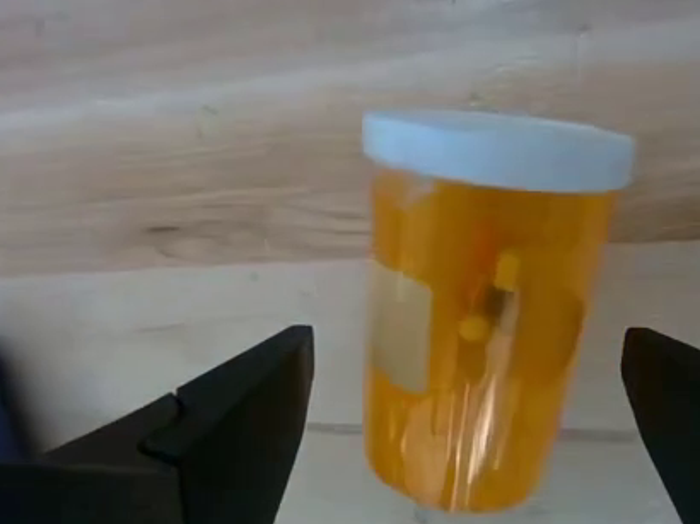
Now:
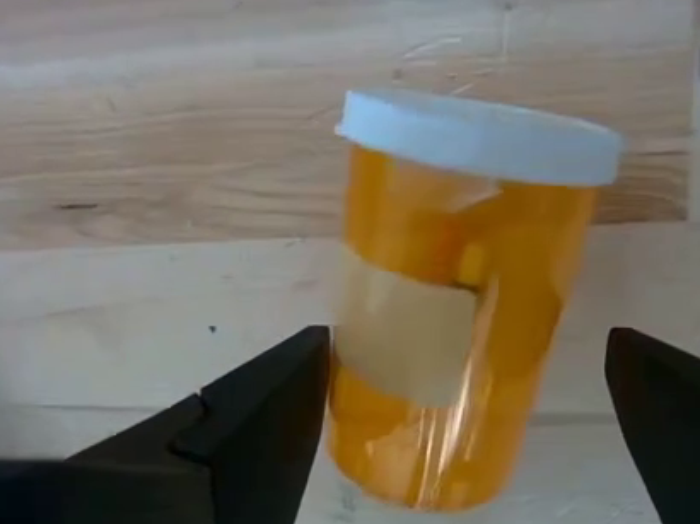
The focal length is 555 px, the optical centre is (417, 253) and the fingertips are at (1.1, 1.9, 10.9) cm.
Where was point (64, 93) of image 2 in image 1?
[153, 122]
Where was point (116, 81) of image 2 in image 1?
[202, 109]
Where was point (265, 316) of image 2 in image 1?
[340, 332]
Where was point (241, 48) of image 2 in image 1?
[319, 76]
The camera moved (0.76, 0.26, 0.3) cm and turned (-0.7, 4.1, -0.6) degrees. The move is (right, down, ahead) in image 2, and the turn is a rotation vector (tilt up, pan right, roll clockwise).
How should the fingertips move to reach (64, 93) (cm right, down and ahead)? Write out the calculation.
In image 1: (153, 122)
Lens distortion: small
Without the rotation = (153, 122) rotated by (0.7, -4.1, 0.6) degrees = (103, 107)
Parallax in x = 103 − 64 = 39 px
Pixels from centre = 103 − 417 = -314 px
Depth = (focal length × move right − pixels from centre × move ahead) / parallax = (555 × 0.76 − (-314) × 0.3) / 39 = (421.8 − (-94.2)) / 39 = 516 / 39 = 13.2 cm
Right of the camera = (x − centre x) × depth / focal length = (64 − 417) × 13.2 / 555 = -8.4 cm
Down from the camera = (y − centre y) × depth / focal length = (93 − 253) × 13.2 / 555 = -3.8 cm
Offset = (right, down, depth) − fingertips = (-8.4, -3.8, 13.2) − (1.1, 1.9, 10.9) = (-9.5, -5.7, 2.3) cm
Would closing now pinch that exact spot? no
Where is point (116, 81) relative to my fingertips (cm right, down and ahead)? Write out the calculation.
In image 1: (202, 109)
Lens distortion: small
Without the rotation = (202, 109) rotated by (0.7, -4.1, 0.6) degrees = (156, 95)
Parallax in x = 156 − 116 = 40 px
Pixels from centre = 156 − 417 = -261 px
Depth = (focal length × move right − pixels from centre × move ahead) / parallax = (555 × 0.76 − (-261) × 0.3) / 40 = (421.8 − (-78.3)) / 40 = 500.1 / 40 = 12.5 cm
Right of the camera = (x − centre x) × depth / focal length = (116 − 417) × 12.5 / 555 = -6.8 cm
Down from the camera = (y − centre y) × depth / focal length = (81 − 253) × 12.5 / 555 = -3.9 cm
Offset = (right, down, depth) − fingertips = (-6.8, -3.9, 12.5) − (1.1, 1.9, 10.9) = (-7.9, -5.8, 1.6) cm
Would closing now pinch that exact spot? no
